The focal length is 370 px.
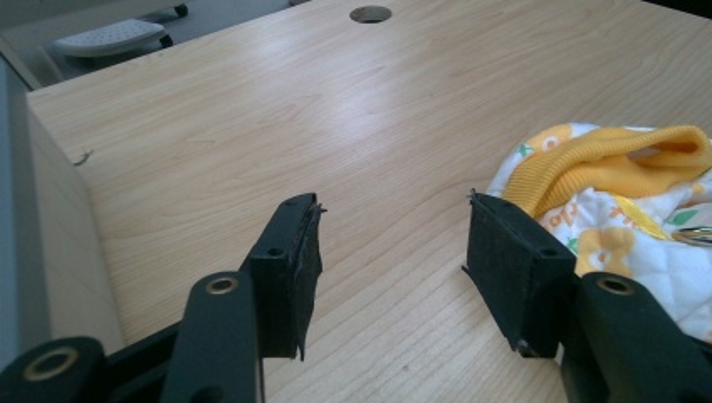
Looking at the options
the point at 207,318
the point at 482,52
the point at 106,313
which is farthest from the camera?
the point at 482,52

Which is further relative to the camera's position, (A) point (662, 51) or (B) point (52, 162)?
(A) point (662, 51)

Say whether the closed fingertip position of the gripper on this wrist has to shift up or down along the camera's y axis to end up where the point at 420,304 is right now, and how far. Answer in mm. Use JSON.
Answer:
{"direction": "down", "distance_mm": 47}

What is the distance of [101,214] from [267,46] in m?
0.24

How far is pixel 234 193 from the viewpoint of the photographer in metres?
0.25

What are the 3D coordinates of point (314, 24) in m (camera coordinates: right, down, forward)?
(-0.047, -0.202, 0.414)

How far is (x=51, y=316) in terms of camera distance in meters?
0.12

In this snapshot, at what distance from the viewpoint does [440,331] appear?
18.2 centimetres

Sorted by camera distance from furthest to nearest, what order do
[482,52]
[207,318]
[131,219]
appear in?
[482,52], [131,219], [207,318]

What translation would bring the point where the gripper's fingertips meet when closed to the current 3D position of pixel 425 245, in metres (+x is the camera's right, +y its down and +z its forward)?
(0.031, 0.018, 0.101)

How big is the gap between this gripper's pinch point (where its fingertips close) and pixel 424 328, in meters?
0.09

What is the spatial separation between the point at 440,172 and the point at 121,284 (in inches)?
8.25

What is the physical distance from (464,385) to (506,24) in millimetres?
371

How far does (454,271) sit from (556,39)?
0.30 metres

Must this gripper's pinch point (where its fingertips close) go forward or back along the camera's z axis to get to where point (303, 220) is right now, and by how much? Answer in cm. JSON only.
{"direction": "back", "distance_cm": 2.4}

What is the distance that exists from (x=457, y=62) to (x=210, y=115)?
23.0 centimetres

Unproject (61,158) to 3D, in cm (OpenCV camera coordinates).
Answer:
(-18.6, -2.7, 22.7)

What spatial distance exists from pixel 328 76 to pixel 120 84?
203mm

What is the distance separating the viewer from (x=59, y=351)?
5.6 cm

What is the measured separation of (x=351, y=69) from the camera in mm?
345

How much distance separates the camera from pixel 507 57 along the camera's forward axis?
345 millimetres

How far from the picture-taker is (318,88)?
0.33m

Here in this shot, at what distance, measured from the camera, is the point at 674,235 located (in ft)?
0.45

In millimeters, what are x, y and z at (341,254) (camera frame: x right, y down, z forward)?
(-9, 31, 213)

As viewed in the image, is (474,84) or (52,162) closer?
(52,162)

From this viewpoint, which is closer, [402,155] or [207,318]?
[207,318]

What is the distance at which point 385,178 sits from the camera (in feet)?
0.82
